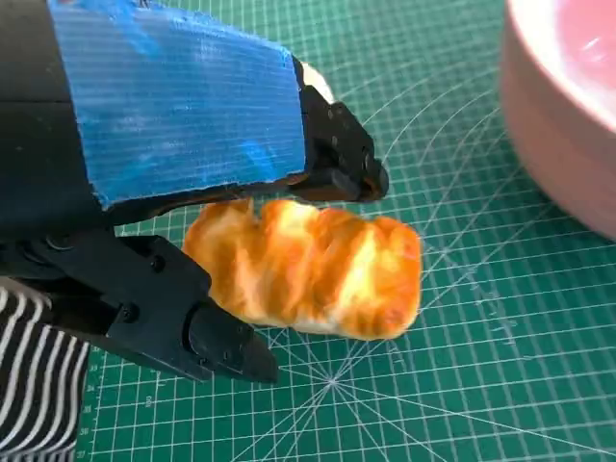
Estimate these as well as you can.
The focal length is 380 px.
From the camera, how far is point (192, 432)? about 0.159 m
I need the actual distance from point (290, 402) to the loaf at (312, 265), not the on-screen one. about 0.066 m
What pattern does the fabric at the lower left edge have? It has black and white stripes.
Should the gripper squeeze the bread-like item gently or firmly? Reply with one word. Gently
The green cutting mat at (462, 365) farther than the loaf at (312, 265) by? about 0.023 m
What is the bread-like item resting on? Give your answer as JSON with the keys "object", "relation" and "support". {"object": "bread-like item", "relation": "on", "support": "green mat"}
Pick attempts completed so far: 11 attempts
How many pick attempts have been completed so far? So far, 11 pick attempts have been completed.
